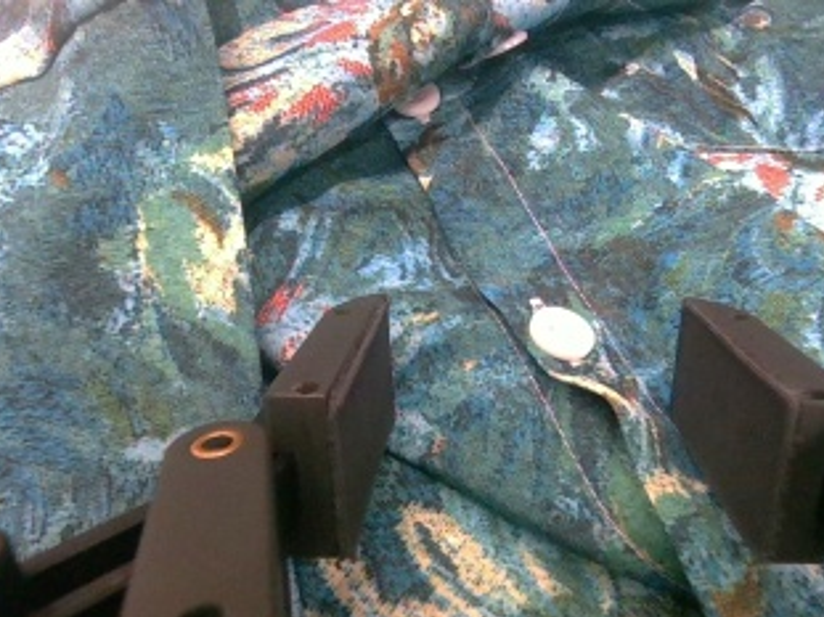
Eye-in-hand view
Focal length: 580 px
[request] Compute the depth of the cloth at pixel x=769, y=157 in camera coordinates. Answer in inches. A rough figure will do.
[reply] About 6 in.
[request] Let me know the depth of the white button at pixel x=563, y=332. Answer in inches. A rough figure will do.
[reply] 4 in from the camera.
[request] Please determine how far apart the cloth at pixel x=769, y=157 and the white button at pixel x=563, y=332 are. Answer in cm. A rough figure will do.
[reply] Close to 9 cm.
